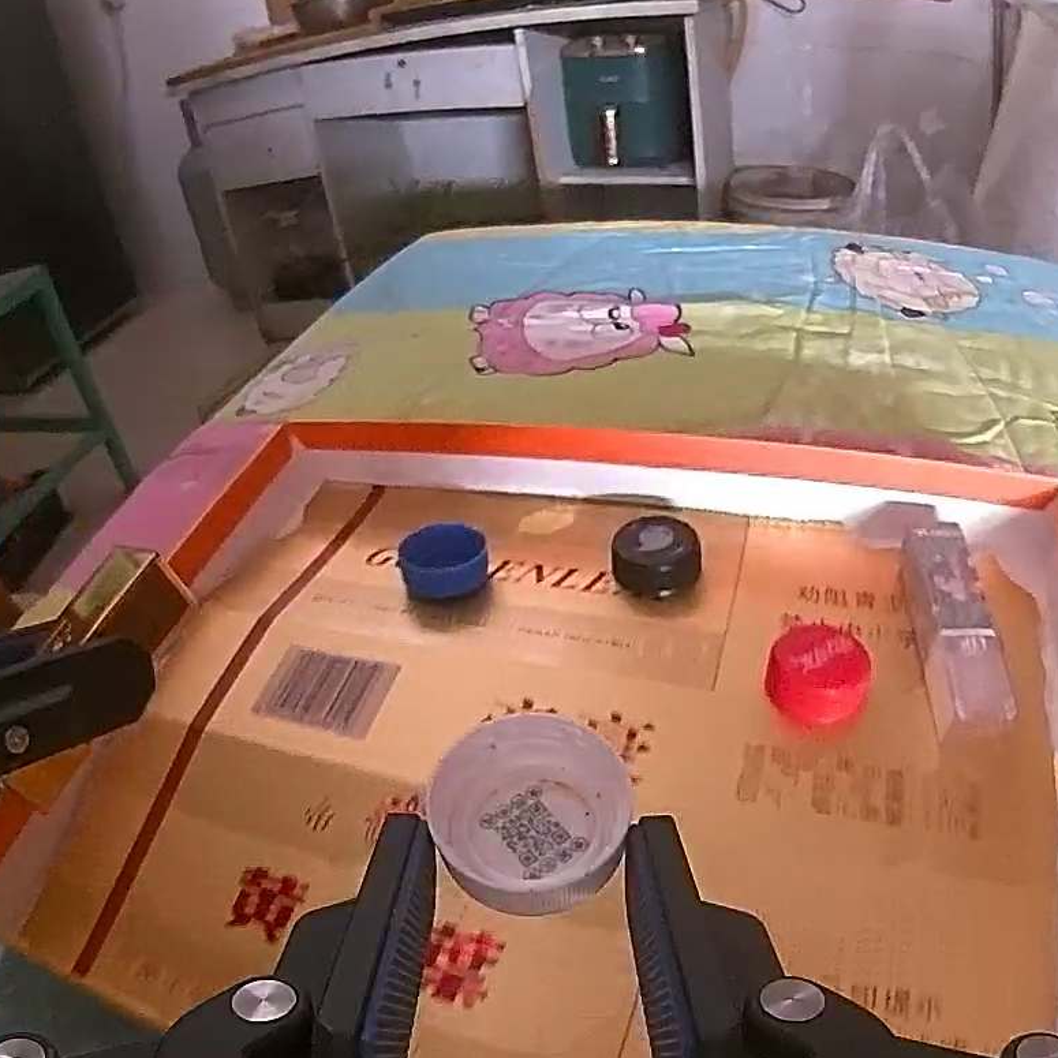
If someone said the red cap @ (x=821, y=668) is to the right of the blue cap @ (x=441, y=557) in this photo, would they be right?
yes
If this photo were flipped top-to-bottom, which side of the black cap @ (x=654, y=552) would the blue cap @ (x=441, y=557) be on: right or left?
left
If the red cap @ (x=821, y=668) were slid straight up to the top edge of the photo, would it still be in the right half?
yes
